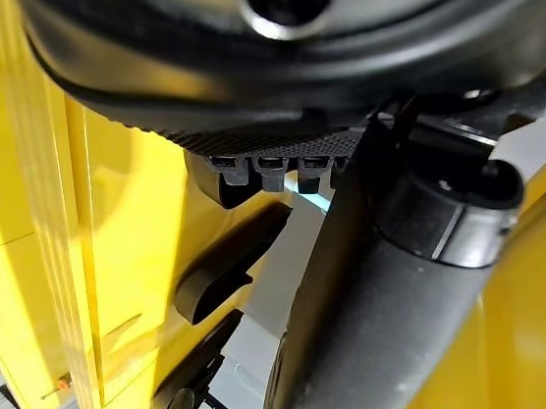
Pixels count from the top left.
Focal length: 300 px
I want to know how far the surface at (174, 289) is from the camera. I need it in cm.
Roughly 46.9 cm.
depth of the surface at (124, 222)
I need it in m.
I'd estimate 0.293 m.
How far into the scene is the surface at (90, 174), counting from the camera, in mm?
It's 239 mm away.
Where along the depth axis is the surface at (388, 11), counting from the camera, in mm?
That's 40 mm.
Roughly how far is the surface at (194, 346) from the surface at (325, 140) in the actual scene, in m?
Close to 0.780 m.
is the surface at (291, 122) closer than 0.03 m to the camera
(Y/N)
N.
